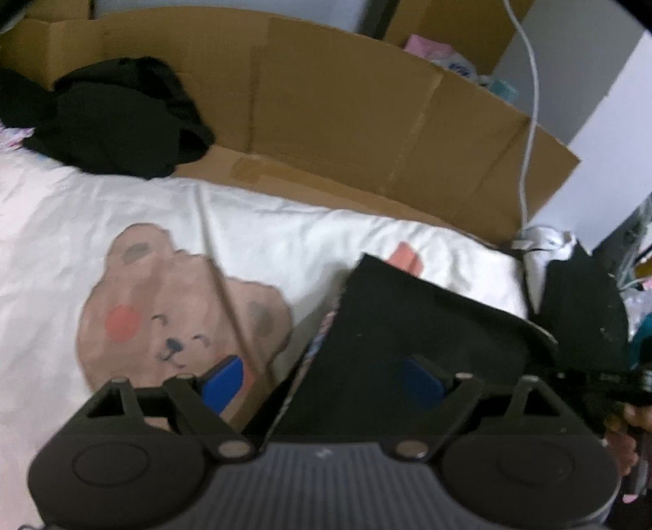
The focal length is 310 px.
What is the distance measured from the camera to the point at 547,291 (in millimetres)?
343

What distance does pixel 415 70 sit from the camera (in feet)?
0.93

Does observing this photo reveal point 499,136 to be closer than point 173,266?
No

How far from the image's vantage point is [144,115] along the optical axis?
0.31 meters

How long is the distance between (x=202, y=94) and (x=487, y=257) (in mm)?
467

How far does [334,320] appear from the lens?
23.5 cm

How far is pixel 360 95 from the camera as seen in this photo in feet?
1.06

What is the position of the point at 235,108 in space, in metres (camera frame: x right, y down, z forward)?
(-0.125, -0.221, 0.371)

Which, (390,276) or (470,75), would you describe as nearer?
(390,276)

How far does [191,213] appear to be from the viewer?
0.988 ft

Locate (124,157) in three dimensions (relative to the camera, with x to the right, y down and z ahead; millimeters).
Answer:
(-251, -141, 301)

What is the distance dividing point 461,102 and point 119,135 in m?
0.42

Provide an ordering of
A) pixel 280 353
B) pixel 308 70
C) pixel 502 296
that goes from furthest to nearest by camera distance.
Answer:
pixel 502 296 > pixel 308 70 > pixel 280 353

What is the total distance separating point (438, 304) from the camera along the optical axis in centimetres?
27.7

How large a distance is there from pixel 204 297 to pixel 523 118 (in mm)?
411

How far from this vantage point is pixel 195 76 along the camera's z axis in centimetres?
33.6

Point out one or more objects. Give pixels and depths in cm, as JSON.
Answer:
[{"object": "bed sheet", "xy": [285, 228], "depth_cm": 32.8}, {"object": "cardboard", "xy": [347, 122], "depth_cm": 35.8}, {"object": "black garment", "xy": [429, 326], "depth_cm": 26.0}]
